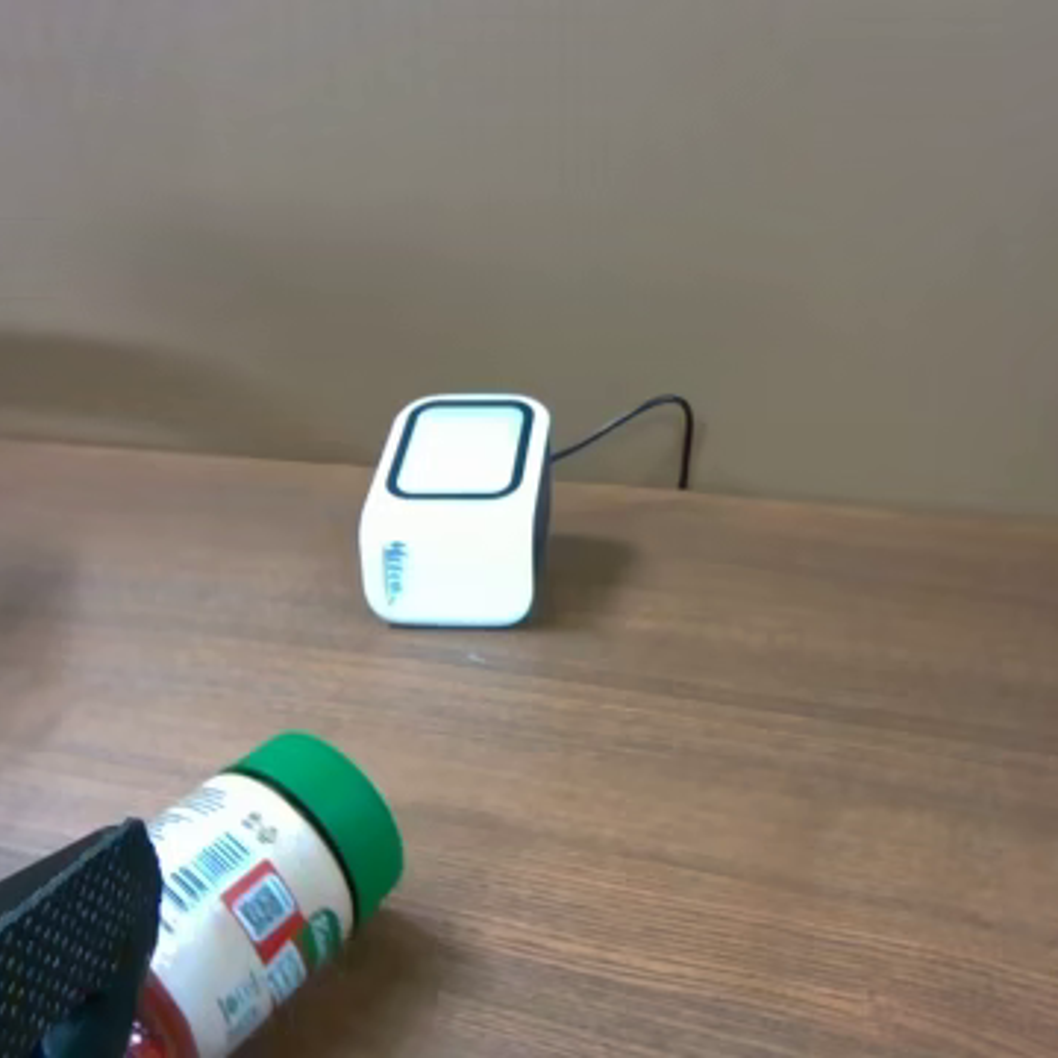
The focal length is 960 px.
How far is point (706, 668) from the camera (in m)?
0.457
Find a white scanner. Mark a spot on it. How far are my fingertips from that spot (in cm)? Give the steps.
Where the fingertips would meet: at (614, 876), depth ≈ 9.5 cm
White scanner: at (454, 524), depth ≈ 47.6 cm
Forward = object depth - fingertip depth = 47.6 - 9.5 = 38.1 cm
Right of the fingertips ≈ -8.1 cm
Down from the fingertips ≈ -3.6 cm
Straight-line distance = sqrt(forward^2 + right^2 + down^2) = sqrt(38.1^2 + (-8.1)^2 + (-3.6)^2) = 39.1 cm
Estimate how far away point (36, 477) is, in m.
0.707
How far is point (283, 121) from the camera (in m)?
0.612
